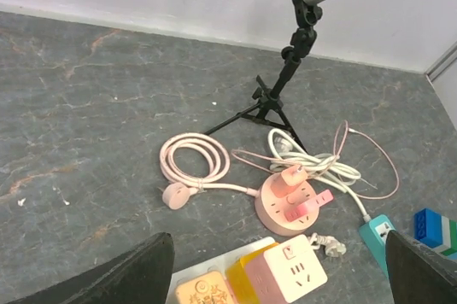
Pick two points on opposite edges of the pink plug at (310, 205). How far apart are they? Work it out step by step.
True size ≈ 7.6 cm
Opposite edges: (286, 219), (331, 194)
Size in the image = √((331 - 286)² + (219 - 194)²) = 51 px
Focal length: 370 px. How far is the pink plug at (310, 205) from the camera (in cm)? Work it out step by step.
Distance from the camera = focal length · true size / size in the image = 370 · 7.6 / 51 = 55.1 cm
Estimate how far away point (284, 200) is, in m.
0.571
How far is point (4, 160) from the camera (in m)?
0.456
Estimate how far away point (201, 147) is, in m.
0.584
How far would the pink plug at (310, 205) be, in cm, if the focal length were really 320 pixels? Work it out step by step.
Distance from the camera = focal length · true size / size in the image = 320 · 7.6 / 51 = 47.7 cm
